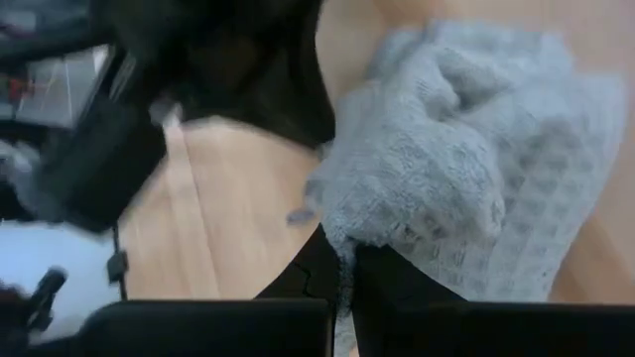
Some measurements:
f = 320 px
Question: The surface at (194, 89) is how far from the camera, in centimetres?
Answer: about 11.6 cm

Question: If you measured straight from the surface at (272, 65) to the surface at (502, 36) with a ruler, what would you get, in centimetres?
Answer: about 9.1 cm

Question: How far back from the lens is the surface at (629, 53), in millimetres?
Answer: about 107 mm

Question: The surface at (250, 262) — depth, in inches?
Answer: about 9.2 in

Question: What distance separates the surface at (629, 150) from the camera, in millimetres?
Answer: about 107 mm

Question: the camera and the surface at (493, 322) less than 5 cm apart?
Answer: yes

